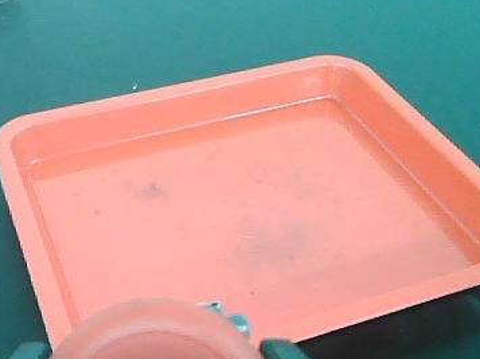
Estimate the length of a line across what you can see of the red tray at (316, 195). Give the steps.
Physical span ≈ 32.9 cm
Endpoints: (25, 255), (474, 164)
Span in the image = √((474 - 25)² + (255 - 164)²) = 458 px
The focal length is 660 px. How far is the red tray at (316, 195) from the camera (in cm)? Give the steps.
Distance from the camera = focal length × physical span / span in the image = 660 × 32.9 / 458 = 47.4 cm
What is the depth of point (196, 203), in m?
0.503
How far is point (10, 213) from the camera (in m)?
0.497
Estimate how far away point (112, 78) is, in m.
0.628
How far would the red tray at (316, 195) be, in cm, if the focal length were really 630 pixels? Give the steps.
Distance from the camera = focal length × physical span / span in the image = 630 × 32.9 / 458 = 45.3 cm
